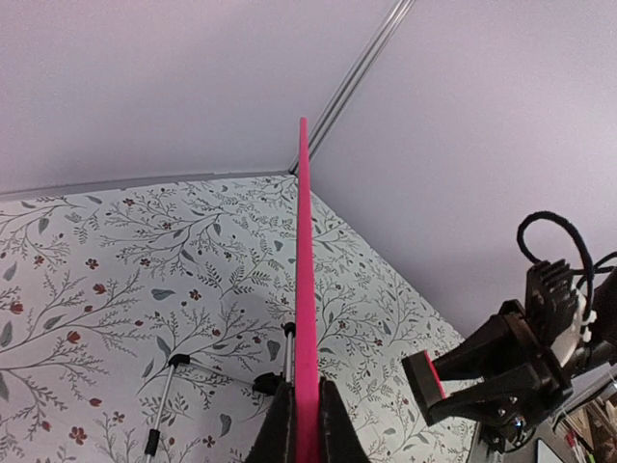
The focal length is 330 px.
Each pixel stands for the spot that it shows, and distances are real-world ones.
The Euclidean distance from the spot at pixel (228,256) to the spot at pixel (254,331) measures 5.4 inches.
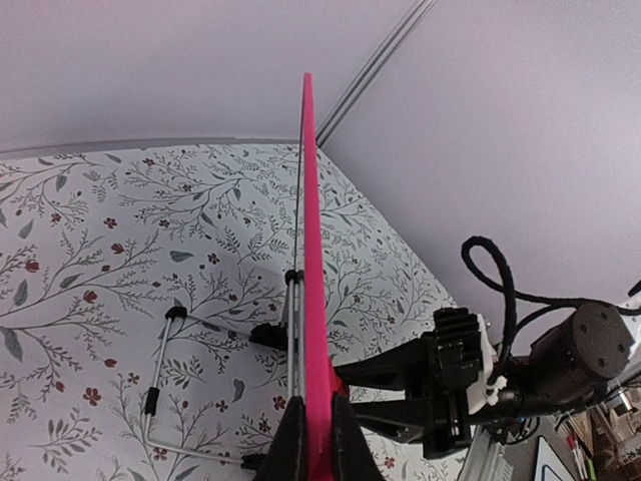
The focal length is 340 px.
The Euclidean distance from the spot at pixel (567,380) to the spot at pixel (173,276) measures 15.7 inches.
